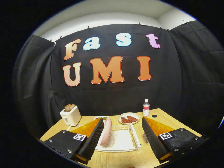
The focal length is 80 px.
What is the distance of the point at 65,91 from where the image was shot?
32.60 inches

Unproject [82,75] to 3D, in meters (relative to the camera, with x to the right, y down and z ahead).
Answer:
(-0.326, -0.111, 0.795)

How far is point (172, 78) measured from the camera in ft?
2.31

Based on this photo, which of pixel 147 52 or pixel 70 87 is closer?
pixel 147 52

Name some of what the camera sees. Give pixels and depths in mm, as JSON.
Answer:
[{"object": "white plastic dish rack", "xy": [135, 135], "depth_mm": 262}]

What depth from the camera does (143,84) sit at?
762 mm

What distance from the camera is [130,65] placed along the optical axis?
0.76 m

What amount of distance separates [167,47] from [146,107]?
0.91m

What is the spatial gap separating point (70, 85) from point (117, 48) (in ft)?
2.34

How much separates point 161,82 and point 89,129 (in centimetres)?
89.0

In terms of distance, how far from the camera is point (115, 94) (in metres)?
0.79

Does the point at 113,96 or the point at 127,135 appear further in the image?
the point at 113,96

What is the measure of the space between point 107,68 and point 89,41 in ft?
1.58

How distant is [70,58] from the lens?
0.79m

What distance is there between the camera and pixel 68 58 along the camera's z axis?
79.4 cm

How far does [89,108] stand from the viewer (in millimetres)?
822

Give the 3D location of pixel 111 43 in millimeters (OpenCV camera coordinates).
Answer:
(-19, -525, 753)

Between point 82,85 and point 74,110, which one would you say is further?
point 82,85
